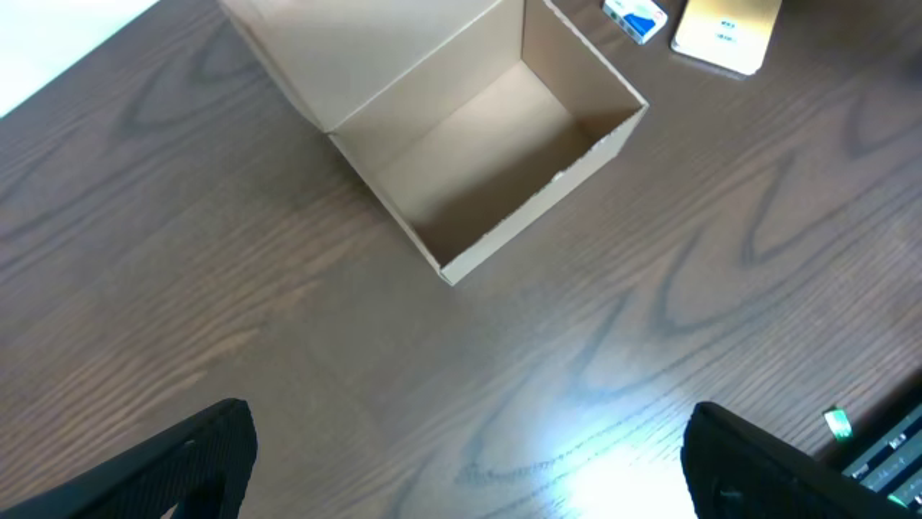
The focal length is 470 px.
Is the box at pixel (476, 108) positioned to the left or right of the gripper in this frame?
Right.
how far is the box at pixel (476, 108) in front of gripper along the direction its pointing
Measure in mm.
391 mm.
